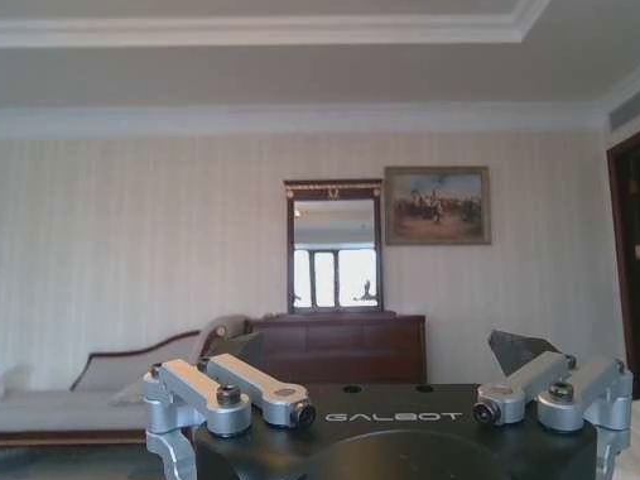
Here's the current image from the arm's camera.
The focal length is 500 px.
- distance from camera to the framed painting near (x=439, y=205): 363.9 centimetres
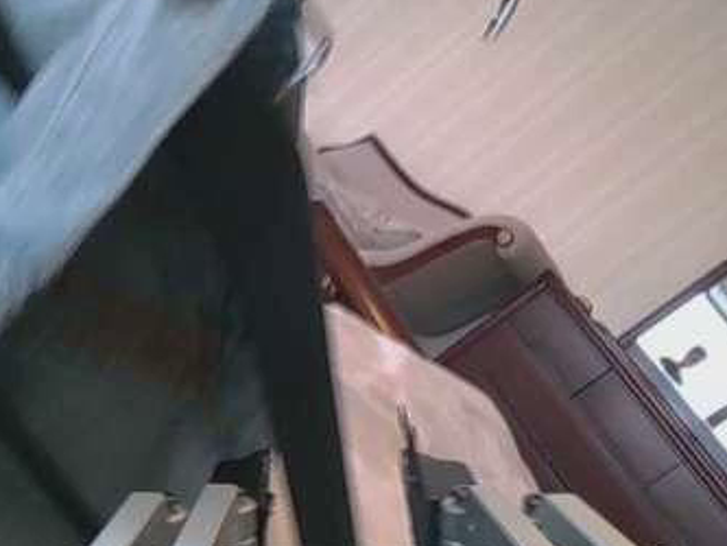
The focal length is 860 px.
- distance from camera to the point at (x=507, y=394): 285.6 centimetres
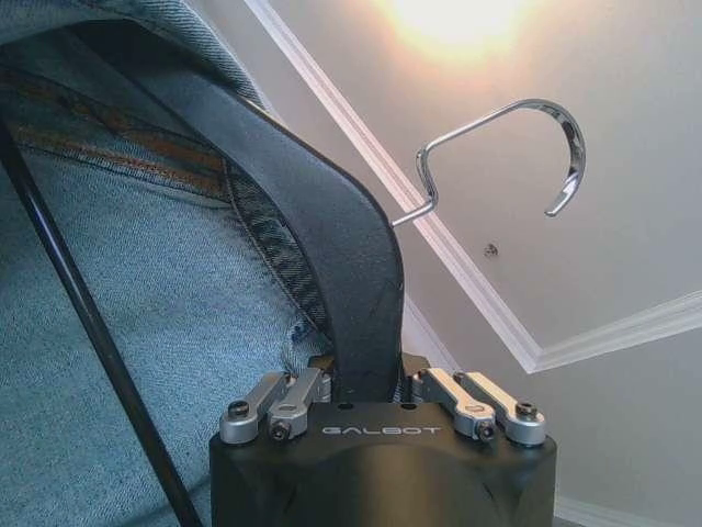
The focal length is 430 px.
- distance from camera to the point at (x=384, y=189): 293.1 centimetres
